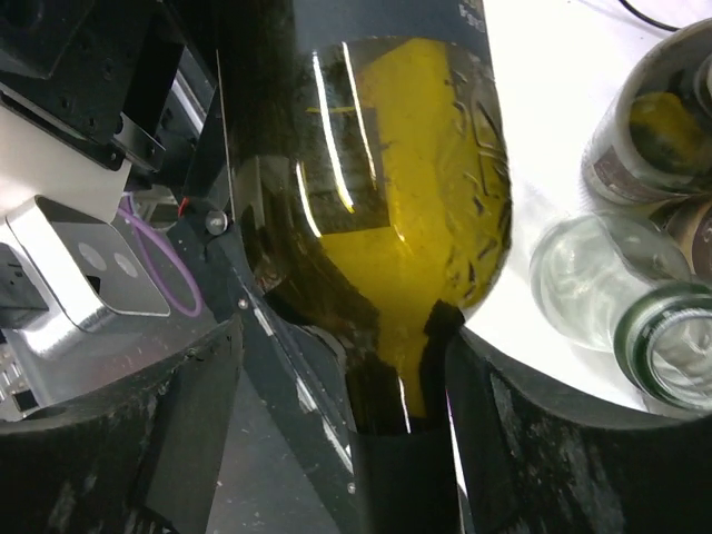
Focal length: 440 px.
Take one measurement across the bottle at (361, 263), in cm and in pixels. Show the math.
Physical size: about 6.5 cm
Edges: (255, 275), (506, 248)
Apparent size = sqrt((506 - 255)^2 + (275 - 248)^2) = 252 px
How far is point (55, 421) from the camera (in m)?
0.066
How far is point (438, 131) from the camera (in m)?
0.102
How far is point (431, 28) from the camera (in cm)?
10.3
